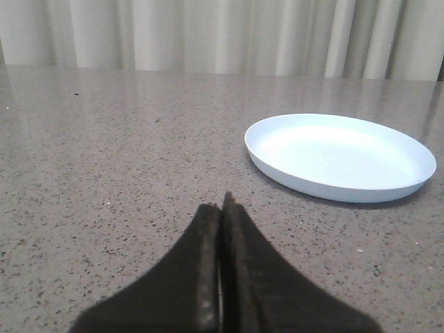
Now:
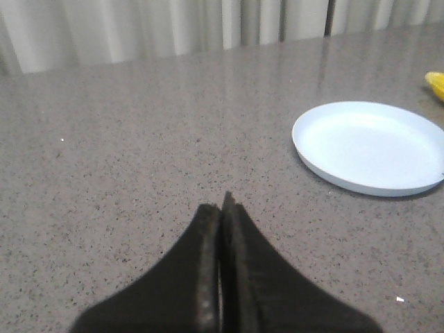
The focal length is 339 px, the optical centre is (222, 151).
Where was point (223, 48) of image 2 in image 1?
[325, 74]
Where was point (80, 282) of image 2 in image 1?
[163, 211]
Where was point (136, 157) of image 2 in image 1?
[230, 133]
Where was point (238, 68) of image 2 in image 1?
[340, 89]
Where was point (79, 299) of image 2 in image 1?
[160, 223]
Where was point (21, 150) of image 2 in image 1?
[125, 113]
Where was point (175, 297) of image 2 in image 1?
on the gripper
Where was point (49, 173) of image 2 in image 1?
[147, 131]
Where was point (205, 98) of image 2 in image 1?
[305, 104]
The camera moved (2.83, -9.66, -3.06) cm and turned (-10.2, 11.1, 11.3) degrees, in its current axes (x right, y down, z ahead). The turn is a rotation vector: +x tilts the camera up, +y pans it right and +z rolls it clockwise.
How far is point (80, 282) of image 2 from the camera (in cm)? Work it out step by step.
Same point in image 1: (163, 211)
Lens distortion: small
Corrected for the turn = (163, 211) rotated by (10.2, -11.1, -11.3) degrees = (102, 169)
Disparity in y = 169 - 282 = -113 px
Pixels from centre = 169 - 151 = 18 px
Depth = (focal length * move down - pixels from centre * move ahead) / disparity = (339 * (-9.66) - 18 * (-3.06)) / (-113) = (-3274.74 - (-55.08)) / (-113) = -3219.66 / (-113) = 28.5 cm
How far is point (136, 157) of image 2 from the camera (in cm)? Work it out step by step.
Same point in image 1: (230, 133)
Lens distortion: small
Corrected for the turn = (230, 133) rotated by (10.2, -11.1, -11.3) degrees = (153, 76)
Disparity in y = 76 - 157 = -81 px
Pixels from centre = 76 - 151 = -75 px
Depth = (focal length * move down - pixels from centre * move ahead) / disparity = (339 * (-9.66) - (-75) * (-3.06)) / (-81) = (-3274.74 - 229.5) / (-81) = -3504.24 / (-81) = 43.3 cm
